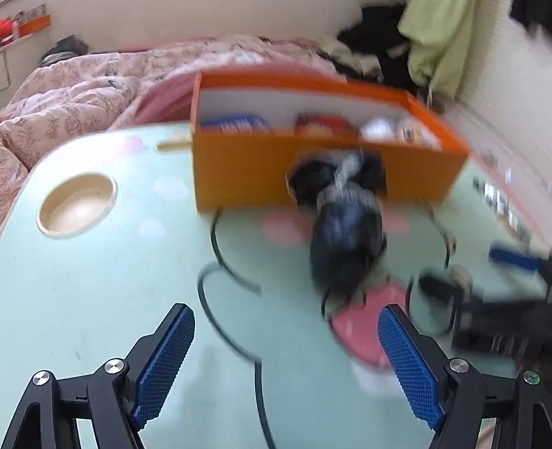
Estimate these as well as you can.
In the actual world, point (347, 358) is how far from point (128, 192)? A rough figure will do. Reply in plain English.
Answer:
8 inches
What's the range from the camera to point (101, 211)? A rough figure will do. Reply in plain English.
Answer:
That's 7 inches.
quick q: point (347, 358) under 11 inches from the cam? Write 1 for yes and 0 for no.
Answer:
1
